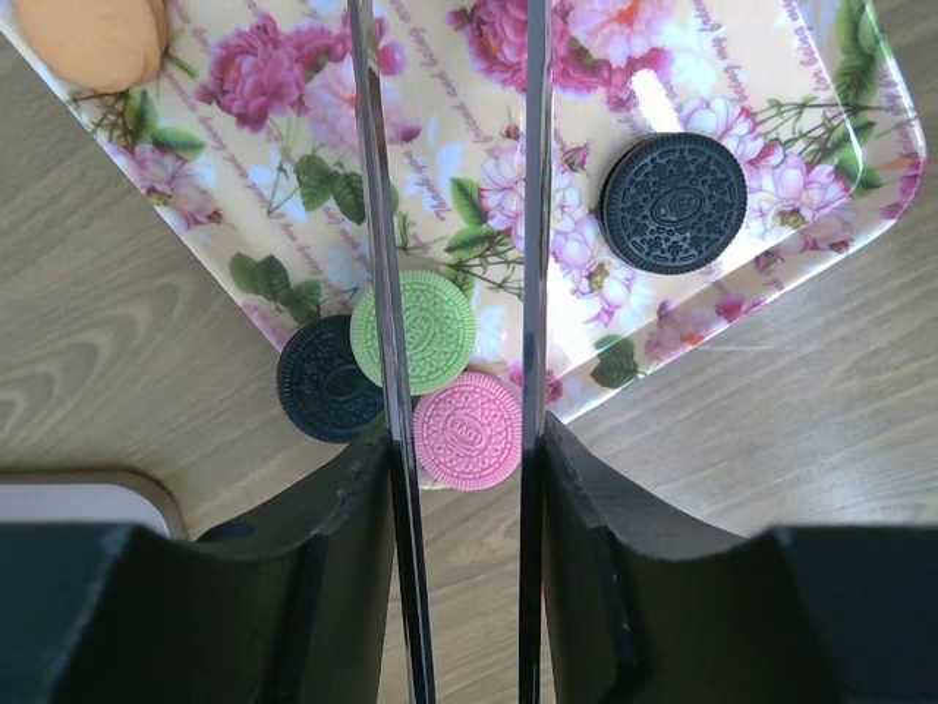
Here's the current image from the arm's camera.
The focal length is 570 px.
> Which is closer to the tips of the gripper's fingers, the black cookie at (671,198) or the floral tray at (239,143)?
black cookie
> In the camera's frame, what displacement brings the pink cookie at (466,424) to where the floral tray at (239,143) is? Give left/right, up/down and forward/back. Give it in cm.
left: 7.8; up: 9.9; back: 2.0
